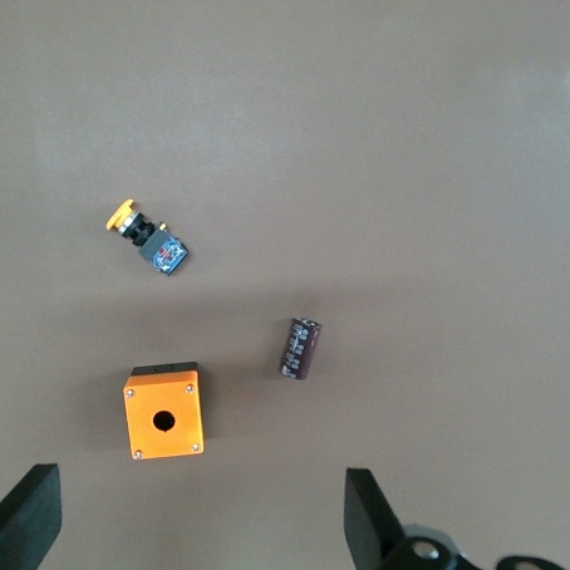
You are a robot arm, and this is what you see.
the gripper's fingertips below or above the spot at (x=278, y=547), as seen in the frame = Above.
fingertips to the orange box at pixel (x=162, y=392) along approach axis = 12.0 inches.
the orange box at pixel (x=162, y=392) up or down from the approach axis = Down.
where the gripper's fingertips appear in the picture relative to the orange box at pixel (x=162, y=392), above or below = Below.
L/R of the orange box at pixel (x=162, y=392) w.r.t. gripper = Left.
